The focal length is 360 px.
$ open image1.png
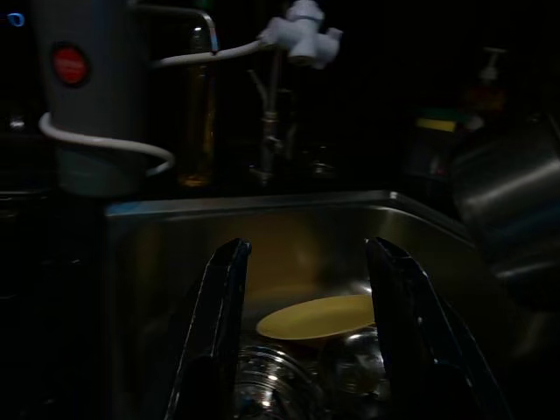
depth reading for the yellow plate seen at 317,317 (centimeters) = 58.5
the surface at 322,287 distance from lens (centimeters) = 65.1
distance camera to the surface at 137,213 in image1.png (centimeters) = 48.0
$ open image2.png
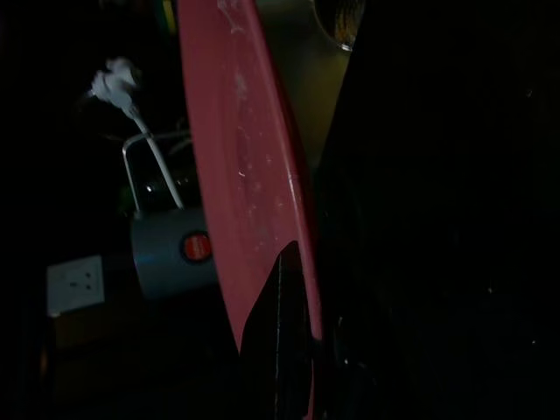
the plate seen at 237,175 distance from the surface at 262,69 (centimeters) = 13.3
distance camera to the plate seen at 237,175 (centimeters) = 20.6
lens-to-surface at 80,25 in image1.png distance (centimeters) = 37.7
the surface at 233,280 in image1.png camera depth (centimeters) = 8.1
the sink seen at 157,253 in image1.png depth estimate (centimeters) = 49.0
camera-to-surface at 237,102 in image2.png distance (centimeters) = 17.3
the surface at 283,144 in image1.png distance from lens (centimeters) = 56.3
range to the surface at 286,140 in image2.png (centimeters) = 7.3
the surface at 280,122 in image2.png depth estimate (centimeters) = 7.3
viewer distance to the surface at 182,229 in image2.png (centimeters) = 46.5
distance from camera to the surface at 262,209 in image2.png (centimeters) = 18.1
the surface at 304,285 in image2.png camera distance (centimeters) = 7.9
